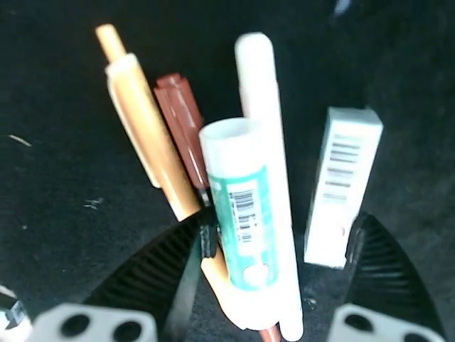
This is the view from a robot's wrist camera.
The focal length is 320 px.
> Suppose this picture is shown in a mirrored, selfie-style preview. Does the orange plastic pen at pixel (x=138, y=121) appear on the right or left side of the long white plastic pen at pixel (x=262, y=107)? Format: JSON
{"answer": "right"}
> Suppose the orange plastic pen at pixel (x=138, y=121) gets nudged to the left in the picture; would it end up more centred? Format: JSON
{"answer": "no"}
